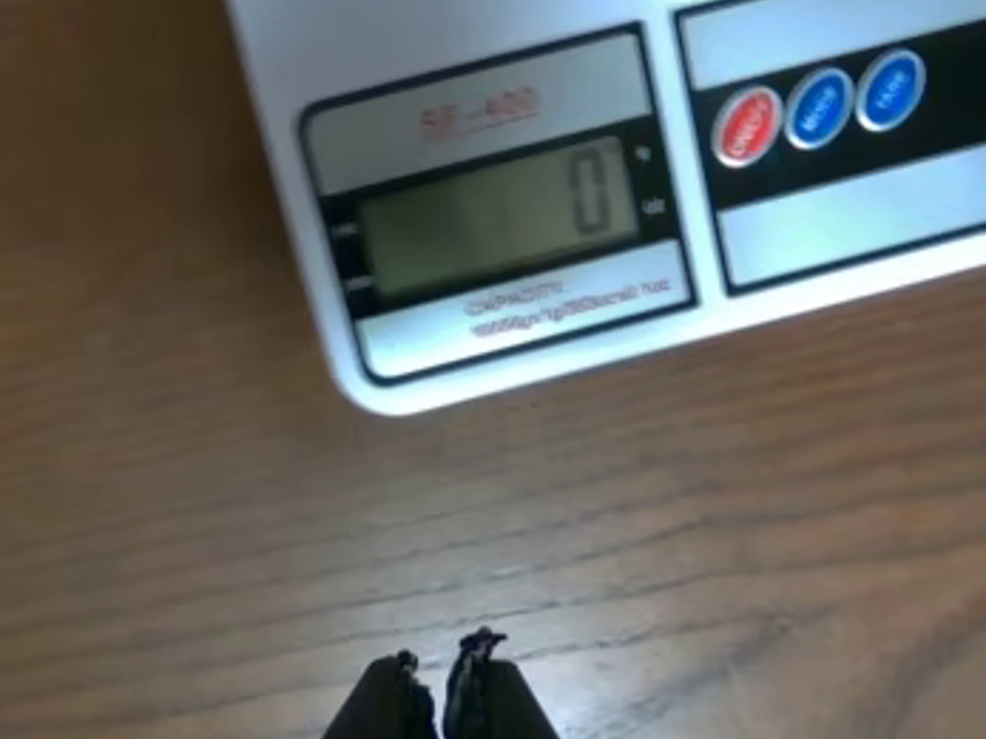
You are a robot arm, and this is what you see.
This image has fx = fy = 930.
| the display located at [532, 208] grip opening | 2.0 centimeters |
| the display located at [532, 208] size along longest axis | 5.2 centimeters |
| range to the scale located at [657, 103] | 17.5 centimeters |
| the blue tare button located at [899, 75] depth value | 17.7 centimeters |
